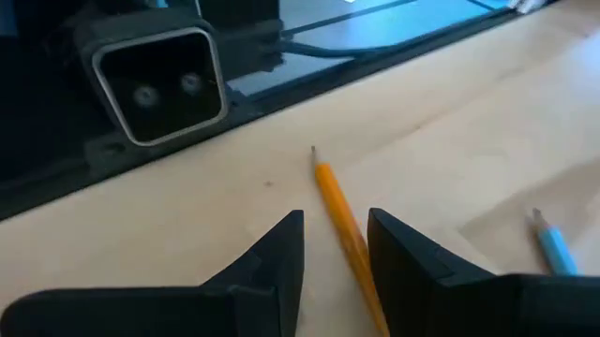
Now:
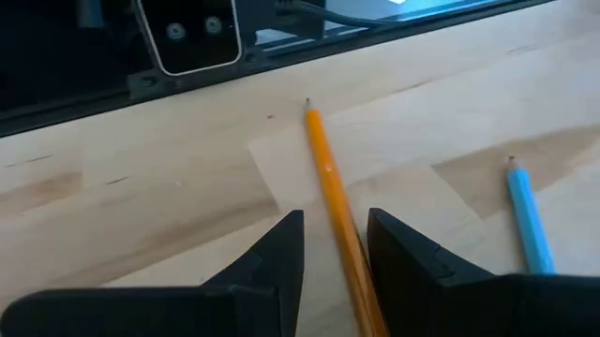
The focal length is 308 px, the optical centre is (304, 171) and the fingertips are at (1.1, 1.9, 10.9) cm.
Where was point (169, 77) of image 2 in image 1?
[140, 147]
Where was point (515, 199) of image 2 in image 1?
[553, 265]
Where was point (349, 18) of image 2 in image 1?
[333, 50]
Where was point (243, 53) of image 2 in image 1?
[226, 106]
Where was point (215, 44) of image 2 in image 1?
[193, 102]
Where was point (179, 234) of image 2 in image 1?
out of view
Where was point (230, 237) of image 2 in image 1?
out of view
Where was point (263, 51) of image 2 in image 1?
[246, 97]
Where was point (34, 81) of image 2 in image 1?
out of view
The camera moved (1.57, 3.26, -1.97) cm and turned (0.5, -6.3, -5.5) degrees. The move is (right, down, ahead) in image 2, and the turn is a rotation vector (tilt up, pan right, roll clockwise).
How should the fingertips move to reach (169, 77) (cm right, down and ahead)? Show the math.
In image 1: (140, 147)
Lens distortion: small
Without the rotation = (140, 147) rotated by (-0.5, 6.3, 5.5) degrees = (184, 138)
Parallax in y = 138 - 77 = 61 px
Pixels from centre = 138 - 171 = -33 px
Depth = (focal length × move down - pixels from centre × move ahead) / parallax = (308 × 3.26 - (-33) × (-1.97)) / 61 = (1004.08 - 65.01) / 61 = 939.07 / 61 = 15.4 cm
Right of the camera = (x - centre x) × depth / focal length = (169 - 304) × 15.4 / 308 = -6.8 cm
Down from the camera = (y - centre y) × depth / focal length = (77 - 171) × 15.4 / 308 = -4.7 cm
Offset = (right, down, depth) - fingertips = (-6.8, -4.7, 15.4) - (1.1, 1.9, 10.9) = (-7.9, -6.6, 4.5) cm
Would closing now pinch that exact spot? no
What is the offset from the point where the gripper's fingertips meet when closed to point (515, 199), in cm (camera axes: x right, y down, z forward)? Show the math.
In image 1: (553, 265)
Lens distortion: small
Without the rotation = (553, 265) rotated by (-0.5, 6.3, 5.5) degrees = (604, 305)
Parallax in y = 305 - 199 = 106 px
Pixels from centre = 305 - 171 = 134 px
Depth = (focal length × move down - pixels from centre × move ahead) / parallax = (308 × 3.26 - 134 × (-1.97)) / 106 = (1004.08 - (-263.98)) / 106 = 1268.06 / 106 = 12.0 cm
Right of the camera = (x - centre x) × depth / focal length = (515 - 304) × 12.0 / 308 = 8.2 cm
Down from the camera = (y - centre y) × depth / focal length = (199 - 171) × 12.0 / 308 = 1.1 cm
Offset = (right, down, depth) - fingertips = (8.2, 1.1, 12.0) - (1.1, 1.9, 10.9) = (7.1, -0.8, 1.1) cm
Would closing now pinch that exact spot? no
